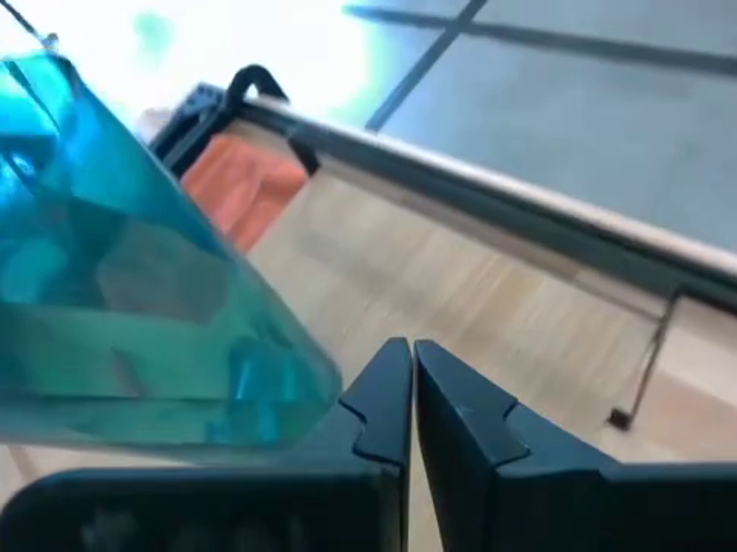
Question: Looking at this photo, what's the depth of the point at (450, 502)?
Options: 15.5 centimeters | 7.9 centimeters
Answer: 7.9 centimeters

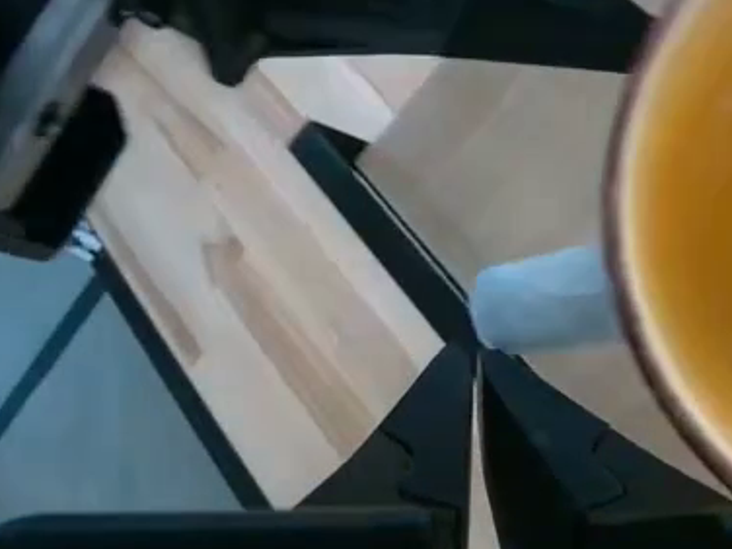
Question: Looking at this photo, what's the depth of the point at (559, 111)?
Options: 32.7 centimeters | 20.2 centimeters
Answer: 32.7 centimeters

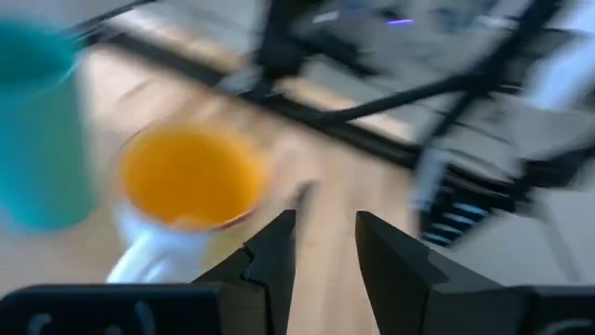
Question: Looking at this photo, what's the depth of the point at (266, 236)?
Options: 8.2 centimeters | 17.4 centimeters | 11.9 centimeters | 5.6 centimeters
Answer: 8.2 centimeters

